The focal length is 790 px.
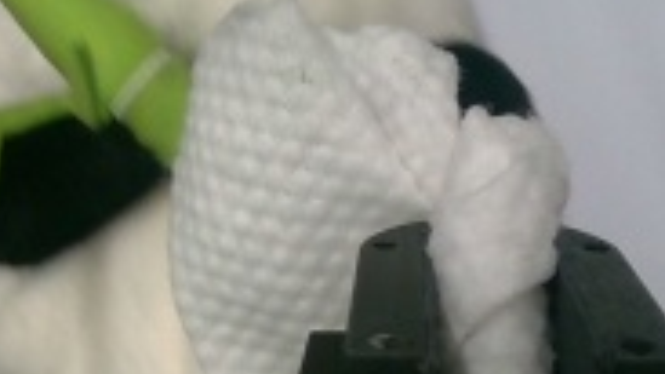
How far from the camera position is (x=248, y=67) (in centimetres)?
11.6

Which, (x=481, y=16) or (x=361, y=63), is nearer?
(x=361, y=63)

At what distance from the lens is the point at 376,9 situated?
185mm

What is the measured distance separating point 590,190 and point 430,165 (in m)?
0.165

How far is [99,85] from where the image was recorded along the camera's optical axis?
15.6cm

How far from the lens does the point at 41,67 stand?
0.596 ft

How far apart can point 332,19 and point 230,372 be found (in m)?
0.086

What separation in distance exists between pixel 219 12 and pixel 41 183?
0.167 ft

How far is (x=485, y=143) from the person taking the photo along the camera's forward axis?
0.323 feet

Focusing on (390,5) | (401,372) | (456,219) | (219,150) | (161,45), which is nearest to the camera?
(401,372)

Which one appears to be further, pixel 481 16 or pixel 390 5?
pixel 481 16

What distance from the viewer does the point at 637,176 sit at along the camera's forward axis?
26.0 centimetres

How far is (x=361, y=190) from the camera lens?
110 millimetres

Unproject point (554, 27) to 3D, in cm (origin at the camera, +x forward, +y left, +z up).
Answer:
(28.8, -8.2, 5.9)

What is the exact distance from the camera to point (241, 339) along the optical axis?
0.398ft

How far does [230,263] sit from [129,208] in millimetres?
56

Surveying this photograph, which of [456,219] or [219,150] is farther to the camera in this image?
[219,150]

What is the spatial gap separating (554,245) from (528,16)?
21.4cm

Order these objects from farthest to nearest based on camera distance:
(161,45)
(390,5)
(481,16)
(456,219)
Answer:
(481,16) → (390,5) → (161,45) → (456,219)

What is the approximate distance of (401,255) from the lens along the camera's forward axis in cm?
9.3

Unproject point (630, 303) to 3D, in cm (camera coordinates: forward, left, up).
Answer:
(7.9, -3.1, -1.2)

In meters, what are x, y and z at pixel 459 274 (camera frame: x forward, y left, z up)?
(0.090, -0.015, -0.010)
